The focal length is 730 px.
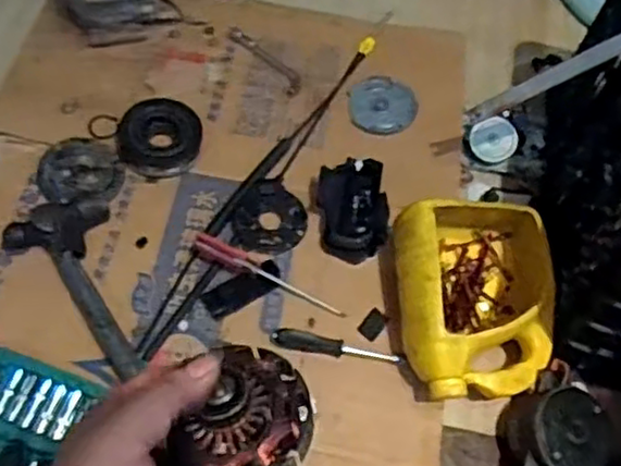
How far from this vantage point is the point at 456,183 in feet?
3.320

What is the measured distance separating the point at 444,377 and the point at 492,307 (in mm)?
143

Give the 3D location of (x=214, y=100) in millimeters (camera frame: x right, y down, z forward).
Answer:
(-137, -189, 1045)

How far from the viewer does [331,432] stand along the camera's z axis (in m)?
0.822

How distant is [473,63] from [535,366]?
0.594 m

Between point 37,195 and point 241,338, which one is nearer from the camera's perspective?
point 241,338

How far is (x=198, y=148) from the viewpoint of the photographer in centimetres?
99.5

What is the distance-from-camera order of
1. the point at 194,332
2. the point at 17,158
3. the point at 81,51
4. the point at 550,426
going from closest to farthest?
1. the point at 550,426
2. the point at 194,332
3. the point at 17,158
4. the point at 81,51

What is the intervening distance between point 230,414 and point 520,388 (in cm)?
56.6

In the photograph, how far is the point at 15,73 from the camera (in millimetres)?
1029

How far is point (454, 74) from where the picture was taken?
1079 millimetres

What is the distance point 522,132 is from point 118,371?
63.3 cm

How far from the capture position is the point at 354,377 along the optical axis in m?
0.850

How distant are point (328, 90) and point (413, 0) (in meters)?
0.283

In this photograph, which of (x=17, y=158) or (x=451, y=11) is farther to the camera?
(x=451, y=11)

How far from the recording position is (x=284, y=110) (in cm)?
105.4

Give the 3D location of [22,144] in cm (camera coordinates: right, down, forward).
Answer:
(-37.8, -11.6, 96.8)

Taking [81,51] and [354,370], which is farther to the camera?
[81,51]

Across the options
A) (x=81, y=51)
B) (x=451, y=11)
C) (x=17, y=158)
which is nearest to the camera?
(x=17, y=158)

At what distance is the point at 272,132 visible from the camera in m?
1.029

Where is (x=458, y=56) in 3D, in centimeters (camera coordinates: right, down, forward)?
(22.7, -27.1, 111.1)

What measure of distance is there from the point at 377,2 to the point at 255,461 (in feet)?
3.351

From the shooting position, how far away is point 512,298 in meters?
0.919
